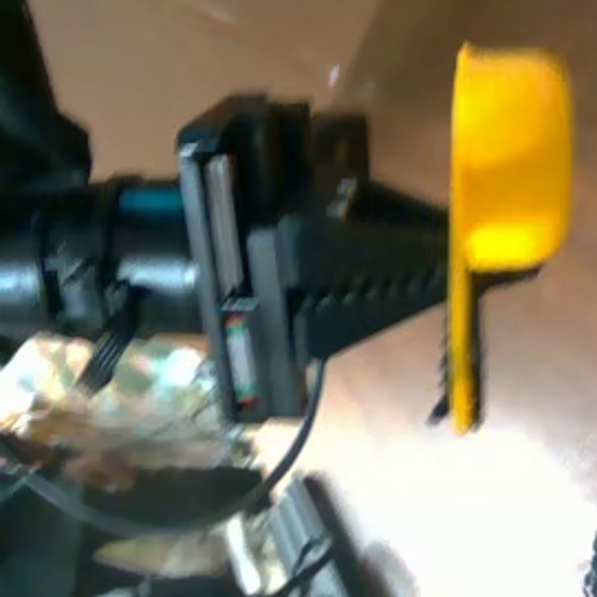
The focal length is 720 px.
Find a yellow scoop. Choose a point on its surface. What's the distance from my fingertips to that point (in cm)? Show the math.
Where the fingertips would meet: pixel (270, 527), depth ≈ 9.5 cm
Yellow scoop: pixel (509, 177), depth ≈ 19.0 cm
Forward = object depth - fingertip depth = 19.0 - 9.5 = 9.5 cm
Right of the fingertips ≈ 6.4 cm
Down from the fingertips ≈ -5.8 cm
Straight-line distance = sqrt(forward^2 + right^2 + down^2) = sqrt(9.5^2 + 6.4^2 + (-5.8)^2) = 12.8 cm
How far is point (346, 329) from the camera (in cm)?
21.9
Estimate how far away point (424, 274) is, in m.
0.21
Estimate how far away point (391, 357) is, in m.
0.58
